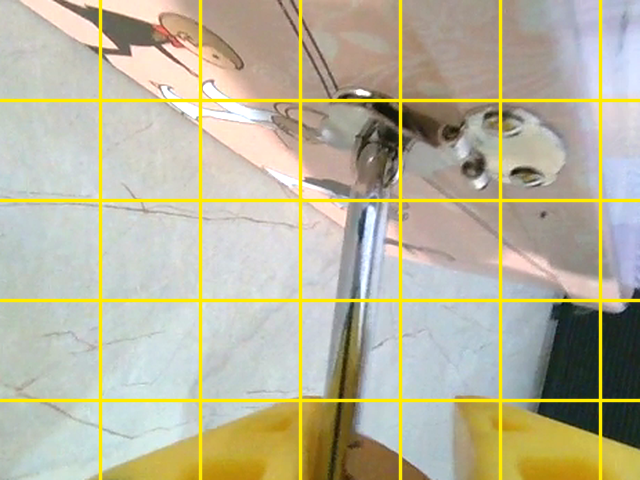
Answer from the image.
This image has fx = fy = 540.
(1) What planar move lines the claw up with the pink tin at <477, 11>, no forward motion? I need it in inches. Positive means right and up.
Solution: [+0.3, +2.7]
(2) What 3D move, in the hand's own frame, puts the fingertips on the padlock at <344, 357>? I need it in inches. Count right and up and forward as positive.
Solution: [-0.3, +0.8, -0.3]
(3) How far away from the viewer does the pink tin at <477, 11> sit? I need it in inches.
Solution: 2.0
